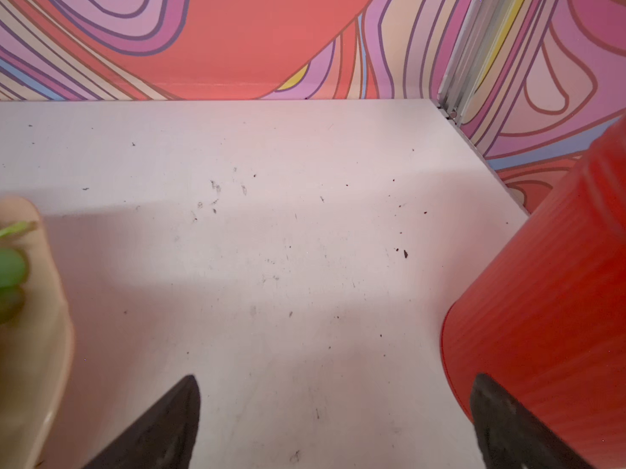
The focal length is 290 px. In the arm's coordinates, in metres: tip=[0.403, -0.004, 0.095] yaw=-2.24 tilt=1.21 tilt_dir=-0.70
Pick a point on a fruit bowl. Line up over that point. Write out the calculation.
Fruit bowl: pixel (41, 352)
Going straight down, the gripper lands at: (315, 437)
Error right in the picture ≈ -0.129 m
Error up in the picture ≈ 0.024 m
Picture right, in the arm's axes = (cos(yaw), sin(yaw)) = (cos(-2.24), sin(-2.24)) = (-0.620, -0.784)
Picture up, in the arm's axes = (-sin(yaw), cos(yaw)) = (0.784, -0.620)
Move = error right × picture right + error up × picture up = -0.129 × (-0.620, -0.784) + 0.024 × (0.784, -0.620) = (0.099, 0.086) m
New position = tip + move = (0.403, -0.004) + (0.099, 0.086) = (0.502, 0.082) m
Distance to move = √(0.099² + 0.086²) = 0.131 m
Already lined up (within 0.02 m)? 0.131 ≥ 0.02, so no
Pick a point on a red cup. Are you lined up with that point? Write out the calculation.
Red cup: pixel (625, 303)
Going straight down, the gripper lands at: (315, 437)
Error right in the picture ≈ 0.090 m
Error up in the picture ≈ 0.015 m
Picture right, in the arm's axes = (cos(yaw), sin(yaw)) = (cos(-2.24), sin(-2.24)) = (-0.620, -0.784)
Picture up, in the arm's axes = (-sin(yaw), cos(yaw)) = (0.784, -0.620)
Move = error right × picture right + error up × picture up = 0.090 × (-0.620, -0.784) + 0.015 × (0.784, -0.620) = (-0.044, -0.080) m
New position = tip + move = (0.403, -0.004) + (-0.044, -0.080) = (0.359, -0.084) m
Distance to move = √((-0.044)² + (-0.080)²) = 0.091 m
Lined up (within 0.02 m)? 0.091 ≥ 0.02, so no
